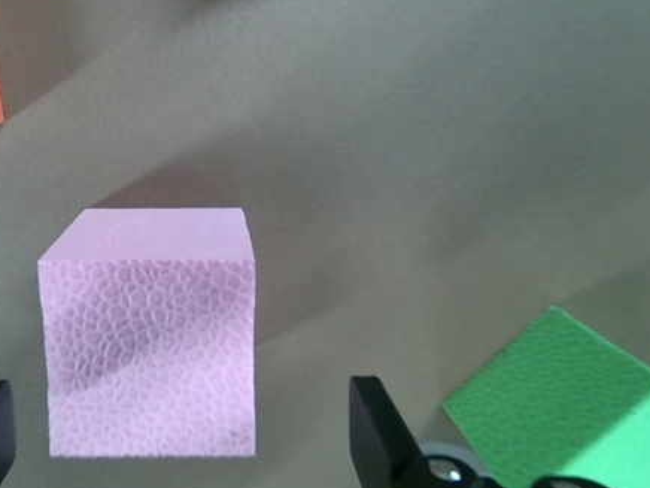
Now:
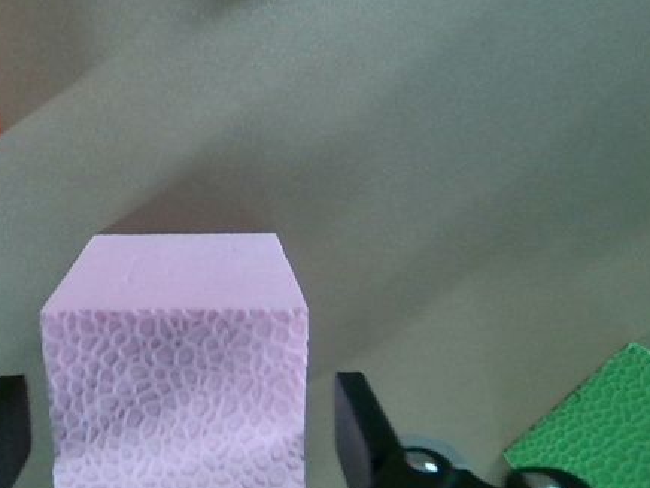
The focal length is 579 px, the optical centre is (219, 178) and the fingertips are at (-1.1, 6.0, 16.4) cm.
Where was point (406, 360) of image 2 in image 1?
[355, 320]
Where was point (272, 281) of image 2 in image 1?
[230, 241]
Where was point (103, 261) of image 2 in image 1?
[91, 228]
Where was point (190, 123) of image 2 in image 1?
[168, 112]
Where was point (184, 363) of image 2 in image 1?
[155, 304]
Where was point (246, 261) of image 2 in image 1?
[212, 227]
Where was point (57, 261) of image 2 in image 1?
[53, 231]
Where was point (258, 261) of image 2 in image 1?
[221, 228]
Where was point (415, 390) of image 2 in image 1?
[364, 346]
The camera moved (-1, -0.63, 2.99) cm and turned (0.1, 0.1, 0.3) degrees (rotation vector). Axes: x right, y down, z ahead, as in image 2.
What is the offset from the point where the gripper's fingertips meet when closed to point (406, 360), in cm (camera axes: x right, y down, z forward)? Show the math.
Match in image 1: (355, 320)
Lens distortion: small
Corrected for the turn = (355, 320) rotated by (-0.1, -0.1, -0.3) degrees = (355, 320)
Disparity in x = 355 - 406 = -51 px
Pixels from centre = 355 - 219 = 136 px
Depth = (focal length · move right - pixels from centre · move ahead) / disparity = (579 · (-1) - 136 · 2.99) / (-51) = (-579 - 406.64) / (-51) = -985.64 / (-51) = 19.3 cm
Right of the camera = (x - centre x) · depth / focal length = (406 - 219) · 19.3 / 579 = 6.2 cm
Down from the camera = (y - centre y) · depth / focal length = (360 - 178) · 19.3 / 579 = 6.1 cm
Offset = (right, down, depth) - fingertips = (6.2, 6.1, 19.3) - (-1.1, 6.0, 16.4) = (7.3, 0.1, 2.9) cm
Would the fingertips close on that exact spot? no
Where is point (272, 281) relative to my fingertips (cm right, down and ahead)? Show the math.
Match in image 1: (230, 241)
Lens distortion: small
Corrected for the turn = (230, 241) rotated by (-0.1, -0.1, -0.3) degrees = (229, 242)
Disparity in x = 229 - 272 = -43 px
Pixels from centre = 229 - 219 = 10 px
Depth = (focal length · move right - pixels from centre · move ahead) / disparity = (579 · (-1) - 10 · 2.99) / (-43) = (-579 - 29.9) / (-43) = -608.9 / (-43) = 14.2 cm
Right of the camera = (x - centre x) · depth / focal length = (272 - 219) · 14.2 / 579 = 1.3 cm
Down from the camera = (y - centre y) · depth / focal length = (281 - 178) · 14.2 / 579 = 2.5 cm
Offset = (right, down, depth) - fingertips = (1.3, 2.5, 14.2) - (-1.1, 6.0, 16.4) = (2.4, -3.5, -2.2) cm
Would the fingertips close on that exact spot? no
